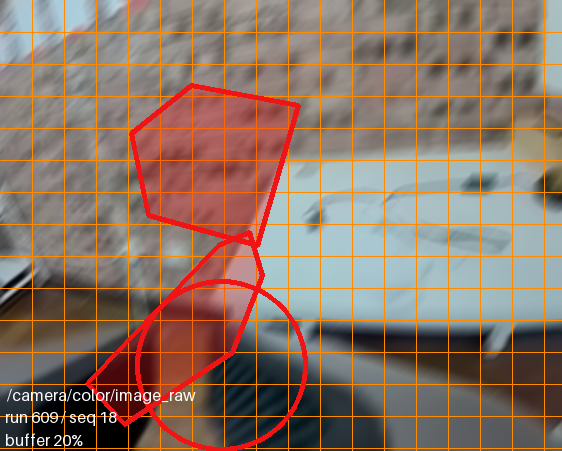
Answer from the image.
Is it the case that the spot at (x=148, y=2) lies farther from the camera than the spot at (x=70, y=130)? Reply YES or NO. NO.
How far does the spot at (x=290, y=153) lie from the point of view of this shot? 95.6 cm.
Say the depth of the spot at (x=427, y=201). 64.2 cm.
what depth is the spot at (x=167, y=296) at 142.7 cm.
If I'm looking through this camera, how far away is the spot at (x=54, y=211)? 132.2 cm.
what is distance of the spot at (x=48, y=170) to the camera 118.3 cm.
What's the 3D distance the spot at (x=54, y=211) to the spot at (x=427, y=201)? 161.0 cm.
